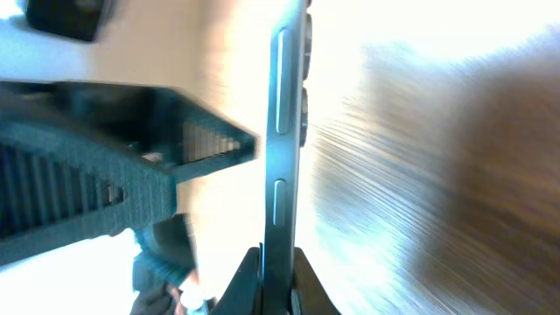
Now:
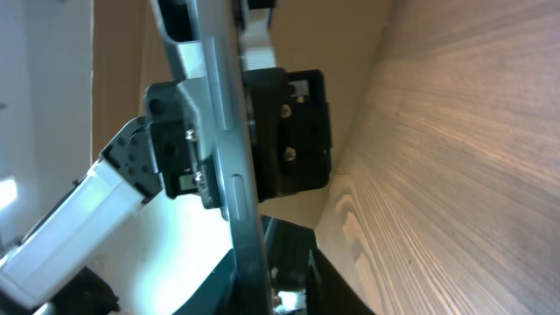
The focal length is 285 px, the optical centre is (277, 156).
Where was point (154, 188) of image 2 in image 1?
moved
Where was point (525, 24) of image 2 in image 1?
out of view
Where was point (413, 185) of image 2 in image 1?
hidden
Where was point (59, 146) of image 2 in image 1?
out of view
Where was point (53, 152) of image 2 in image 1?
out of view
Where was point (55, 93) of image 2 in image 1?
out of view
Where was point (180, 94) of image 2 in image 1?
moved
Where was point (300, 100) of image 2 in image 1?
moved
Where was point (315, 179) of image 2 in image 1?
moved
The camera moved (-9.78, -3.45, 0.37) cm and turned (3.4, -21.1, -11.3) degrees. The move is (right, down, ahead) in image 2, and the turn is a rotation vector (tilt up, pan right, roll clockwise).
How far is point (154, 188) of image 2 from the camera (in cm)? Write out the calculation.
Same point in image 1: it moved, so can't triangulate
Depth by eye ~ 23.5 cm
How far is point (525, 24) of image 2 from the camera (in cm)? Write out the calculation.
Same point in image 1: out of view, so can't triangulate
Depth by eye ~ 27.3 cm
